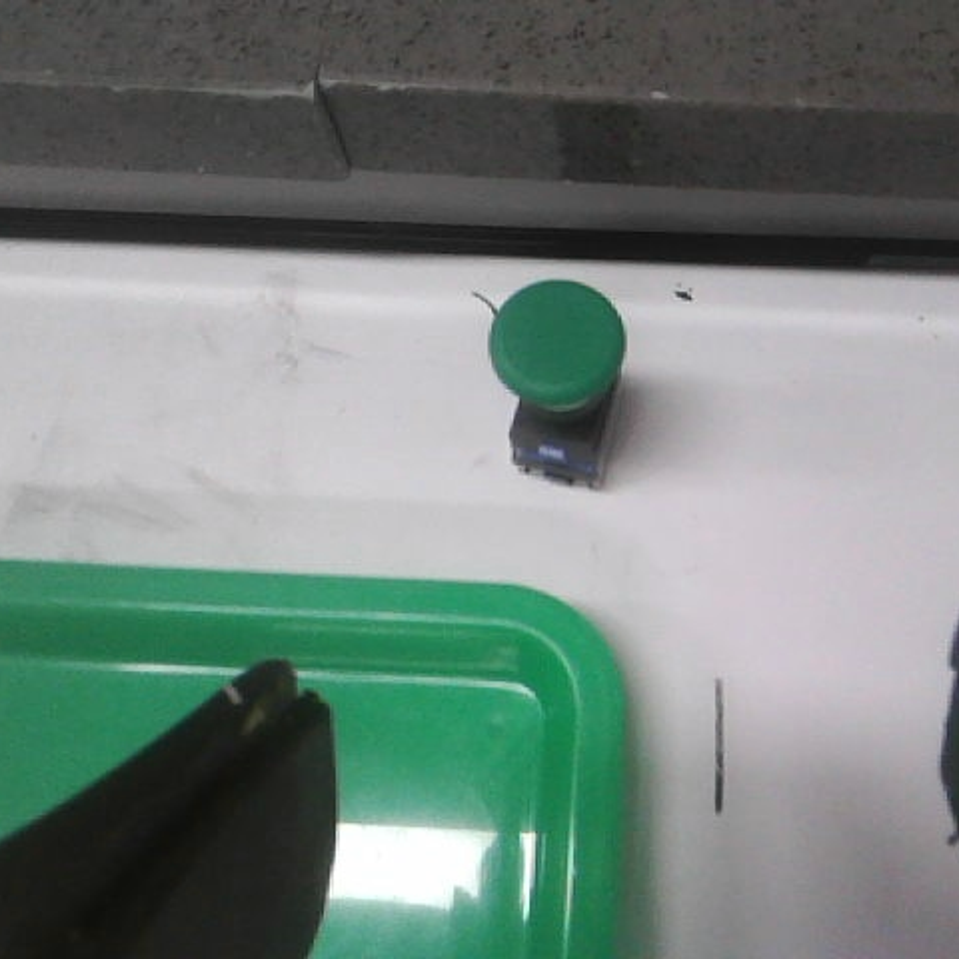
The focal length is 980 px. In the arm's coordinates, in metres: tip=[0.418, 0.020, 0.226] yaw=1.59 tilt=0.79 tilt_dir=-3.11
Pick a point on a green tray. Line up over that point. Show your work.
Green tray: pixel (472, 698)
Going straight down, the gripper lands at: (647, 837)
Error right in the picture ≈ -0.052 m
Error up in the picture ≈ 0.040 m
Picture right, in the arm's axes = (cos(yaw), sin(yaw)) = (cos(1.59), sin(1.59)) = (-0.019, 1.000)
Picture up, in the arm's axes = (-sin(yaw), cos(yaw)) = (-1.000, -0.019)
Move = error right * picture right + error up * picture up = -0.052 * (-0.019, 1.000) + 0.040 * (-1.000, -0.019) = (-0.039, -0.053) m
Goal = tip + move = (0.418, 0.020) + (-0.039, -0.053) = (0.379, -0.033) m
Length of the move = sqrt((-0.039)^2 + (-0.053)^2) = 0.066 m
Lined up before moving (within 0.02 m)? 0.066 >= 0.02, so no
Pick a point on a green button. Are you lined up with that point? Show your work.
Green button: pixel (558, 340)
Going straight down, the gripper lands at: (647, 837)
Error right in the picture ≈ -0.020 m
Error up in the picture ≈ 0.121 m
Picture right, in the arm's axes = (cos(yaw), sin(yaw)) = (cos(1.59), sin(1.59)) = (-0.019, 1.000)
Picture up, in the arm's axes = (-sin(yaw), cos(yaw)) = (-1.000, -0.019)
Move = error right * picture right + error up * picture up = -0.020 * (-0.019, 1.000) + 0.121 * (-1.000, -0.019) = (-0.121, -0.022) m
Goal = tip + move = (0.418, 0.020) + (-0.121, -0.022) = (0.297, -0.002) m
Length of the move = sqrt((-0.121)^2 + (-0.022)^2) = 0.123 m
Lined up (within 0.02 m)? 0.123 >= 0.02, so no
